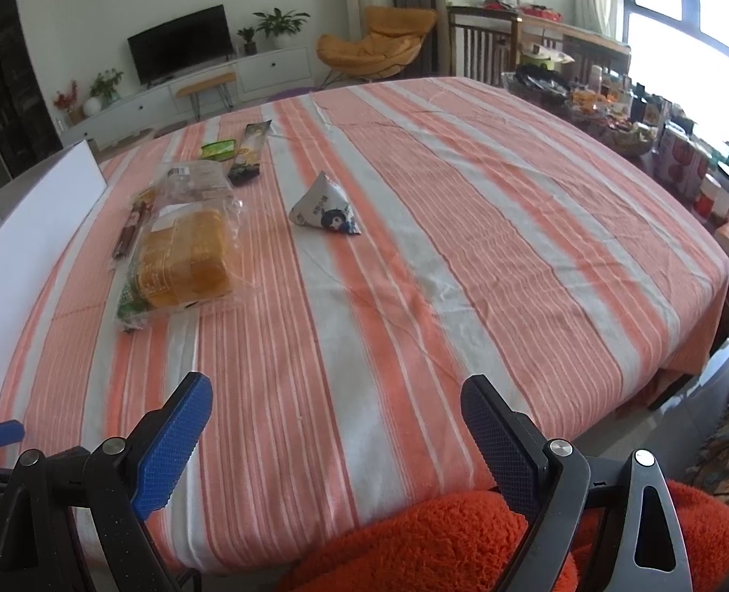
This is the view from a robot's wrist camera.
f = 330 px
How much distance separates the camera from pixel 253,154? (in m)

About 0.392 m.

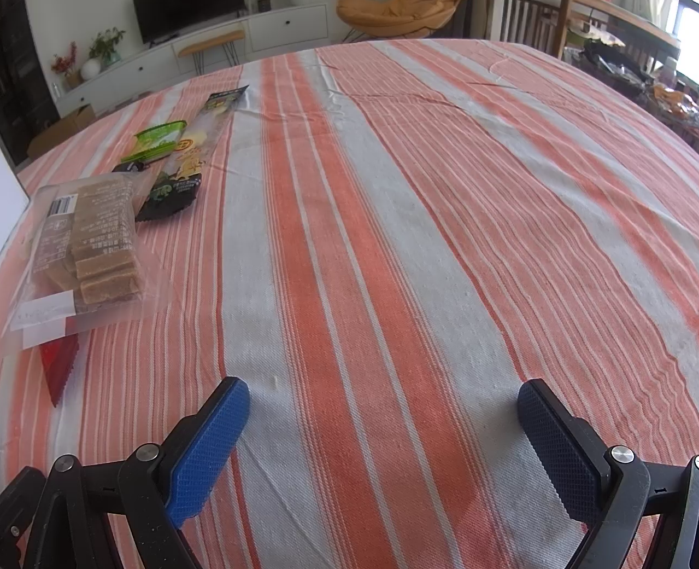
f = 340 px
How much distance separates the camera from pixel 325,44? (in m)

About 2.180 m.

